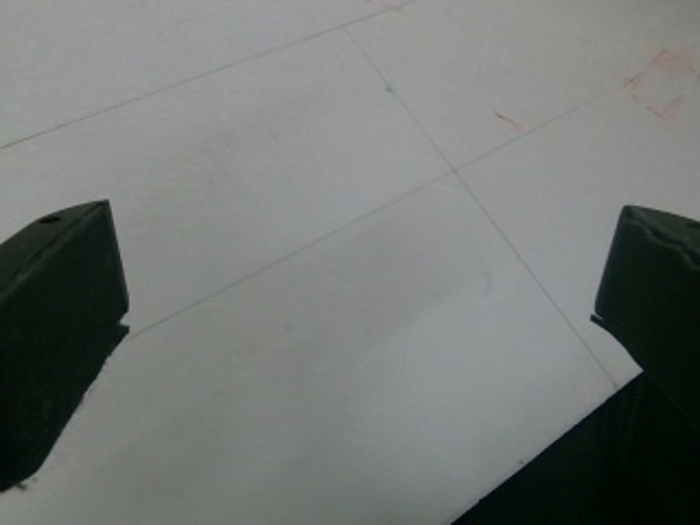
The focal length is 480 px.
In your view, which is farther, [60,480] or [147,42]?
[147,42]

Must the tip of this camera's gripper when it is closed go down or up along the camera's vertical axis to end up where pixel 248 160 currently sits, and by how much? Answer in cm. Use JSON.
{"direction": "up", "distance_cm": 3.7}

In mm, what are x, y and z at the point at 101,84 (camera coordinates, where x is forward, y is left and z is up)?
(196, 105, 76)

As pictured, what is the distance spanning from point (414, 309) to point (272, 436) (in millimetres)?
69

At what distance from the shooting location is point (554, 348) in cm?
18.6

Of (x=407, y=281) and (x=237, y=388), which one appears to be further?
(x=407, y=281)

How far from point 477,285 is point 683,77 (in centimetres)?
17.7

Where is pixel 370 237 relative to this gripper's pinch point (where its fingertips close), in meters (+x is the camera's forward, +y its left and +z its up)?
(0.083, -0.007, 0.005)

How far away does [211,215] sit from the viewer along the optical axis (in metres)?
0.183

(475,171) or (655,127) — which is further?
(655,127)

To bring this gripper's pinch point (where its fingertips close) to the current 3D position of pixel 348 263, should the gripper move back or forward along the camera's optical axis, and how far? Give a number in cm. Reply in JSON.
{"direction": "forward", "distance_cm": 7.7}

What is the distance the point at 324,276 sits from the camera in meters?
0.181

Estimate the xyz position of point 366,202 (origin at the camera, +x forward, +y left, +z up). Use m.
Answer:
(0.196, -0.007, 0.025)

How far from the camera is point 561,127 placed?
22.9 cm

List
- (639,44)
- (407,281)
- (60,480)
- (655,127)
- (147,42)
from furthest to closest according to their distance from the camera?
(639,44)
(655,127)
(147,42)
(407,281)
(60,480)

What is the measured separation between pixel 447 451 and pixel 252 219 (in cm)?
11.1

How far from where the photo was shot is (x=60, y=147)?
0.598 feet

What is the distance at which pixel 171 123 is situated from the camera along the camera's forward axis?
0.195 m

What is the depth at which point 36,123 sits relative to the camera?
0.185m

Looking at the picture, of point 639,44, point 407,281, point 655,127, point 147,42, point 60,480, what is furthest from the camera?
point 639,44

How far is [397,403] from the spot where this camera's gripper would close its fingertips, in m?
0.083

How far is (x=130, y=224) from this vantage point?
0.576 feet

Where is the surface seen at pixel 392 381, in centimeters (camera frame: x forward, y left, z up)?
(17.1, -1.5, -4.3)

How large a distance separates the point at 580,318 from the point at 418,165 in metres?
0.091

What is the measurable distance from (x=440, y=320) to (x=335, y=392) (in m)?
0.049

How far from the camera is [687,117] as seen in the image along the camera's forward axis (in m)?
0.246

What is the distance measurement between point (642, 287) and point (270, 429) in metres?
0.120
